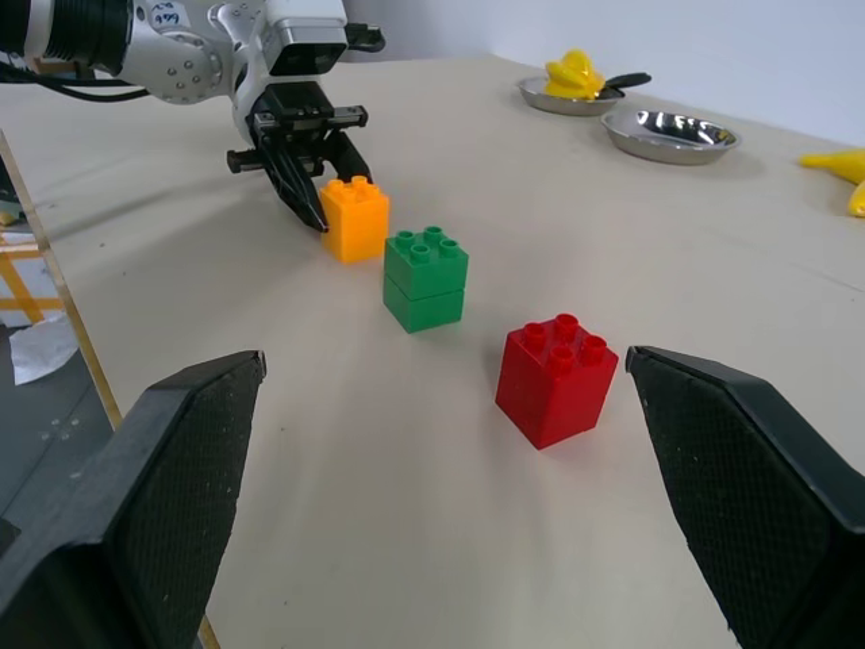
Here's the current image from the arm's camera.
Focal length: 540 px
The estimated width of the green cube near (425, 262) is 4.2 cm.
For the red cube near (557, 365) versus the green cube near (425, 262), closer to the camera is the red cube.
